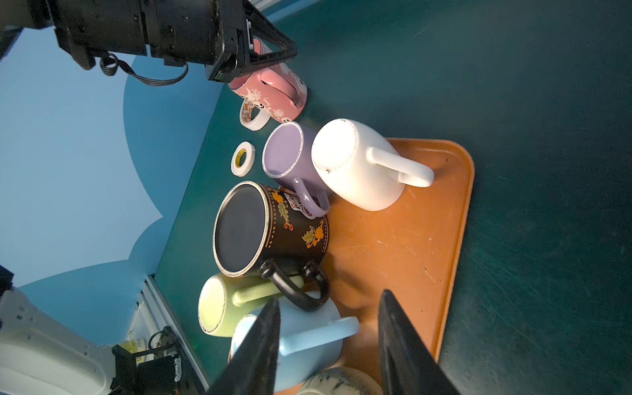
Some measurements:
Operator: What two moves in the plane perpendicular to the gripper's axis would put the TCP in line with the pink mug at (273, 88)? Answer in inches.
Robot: left 2.9, up 2.3
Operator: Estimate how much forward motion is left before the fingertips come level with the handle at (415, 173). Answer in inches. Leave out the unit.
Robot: 5.1
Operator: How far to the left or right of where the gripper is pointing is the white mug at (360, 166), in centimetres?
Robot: right 3.9
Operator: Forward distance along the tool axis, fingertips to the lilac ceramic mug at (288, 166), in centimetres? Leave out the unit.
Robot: 18.8
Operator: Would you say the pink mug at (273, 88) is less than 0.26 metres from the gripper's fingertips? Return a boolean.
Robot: false
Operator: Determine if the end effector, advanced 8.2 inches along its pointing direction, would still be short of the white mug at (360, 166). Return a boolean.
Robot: false
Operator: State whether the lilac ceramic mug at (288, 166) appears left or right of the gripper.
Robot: left
